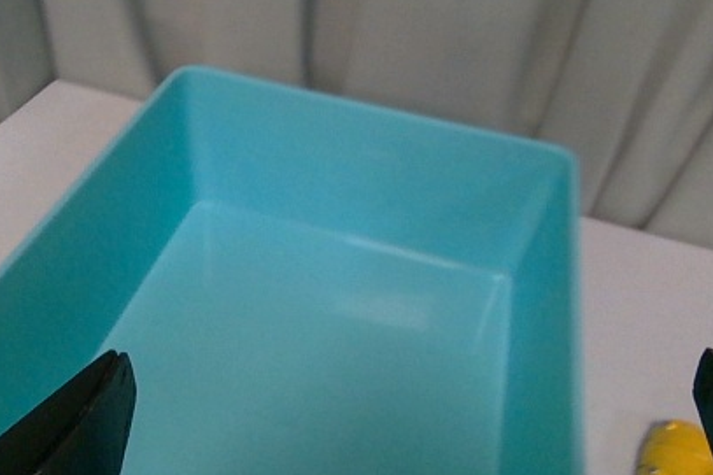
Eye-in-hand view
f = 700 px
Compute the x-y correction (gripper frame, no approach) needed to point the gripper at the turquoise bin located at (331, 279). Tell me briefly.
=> Shift 1.4 cm left and 18.7 cm down.
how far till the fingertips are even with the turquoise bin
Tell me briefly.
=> It's 27.9 cm.
